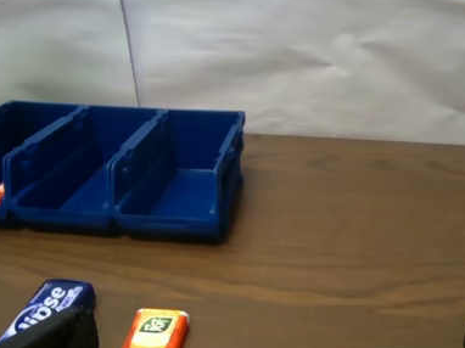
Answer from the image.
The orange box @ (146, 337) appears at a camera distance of 0.276 metres.
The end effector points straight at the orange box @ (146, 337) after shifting 0.099 metres left and 0.148 metres down.
